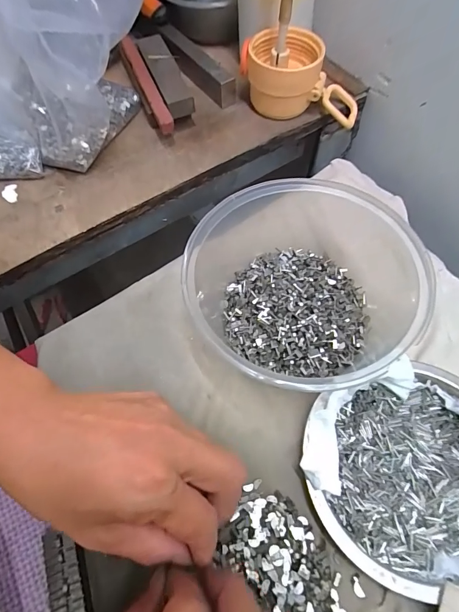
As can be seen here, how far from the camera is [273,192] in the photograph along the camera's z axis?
236 mm

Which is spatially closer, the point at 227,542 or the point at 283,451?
the point at 227,542

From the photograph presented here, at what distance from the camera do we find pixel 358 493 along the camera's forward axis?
204 mm

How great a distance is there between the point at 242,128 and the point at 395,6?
0.15m

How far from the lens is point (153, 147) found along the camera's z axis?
319 millimetres

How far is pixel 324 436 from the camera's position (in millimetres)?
209

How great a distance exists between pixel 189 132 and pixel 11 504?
323mm

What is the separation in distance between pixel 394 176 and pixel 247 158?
0.22 m

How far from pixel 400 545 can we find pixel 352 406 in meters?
0.08

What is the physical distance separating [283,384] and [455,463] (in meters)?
0.13

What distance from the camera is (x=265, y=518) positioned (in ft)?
0.68

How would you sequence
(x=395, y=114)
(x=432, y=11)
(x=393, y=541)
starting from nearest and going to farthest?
(x=393, y=541), (x=432, y=11), (x=395, y=114)

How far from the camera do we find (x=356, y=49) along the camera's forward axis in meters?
0.33

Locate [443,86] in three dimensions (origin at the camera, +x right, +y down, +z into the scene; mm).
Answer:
(198, -204, 327)

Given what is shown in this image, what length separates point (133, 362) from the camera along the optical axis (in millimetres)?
258

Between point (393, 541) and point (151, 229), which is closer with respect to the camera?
point (393, 541)

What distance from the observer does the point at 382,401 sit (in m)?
0.23

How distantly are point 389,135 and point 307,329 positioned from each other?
0.901 ft

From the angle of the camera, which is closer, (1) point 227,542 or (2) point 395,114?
(1) point 227,542

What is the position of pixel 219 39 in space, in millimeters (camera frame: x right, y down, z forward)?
(-11, -289, 382)

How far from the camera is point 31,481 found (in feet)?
0.51

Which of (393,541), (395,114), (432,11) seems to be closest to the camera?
(393,541)

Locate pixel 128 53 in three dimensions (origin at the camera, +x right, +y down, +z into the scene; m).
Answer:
(-0.098, -0.245, 0.342)
